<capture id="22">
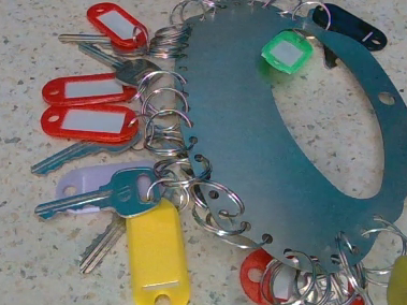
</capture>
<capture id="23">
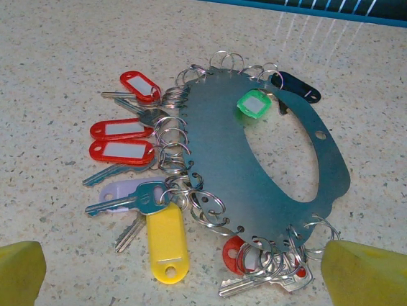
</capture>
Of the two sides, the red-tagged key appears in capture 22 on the left.
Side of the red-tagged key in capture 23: left.
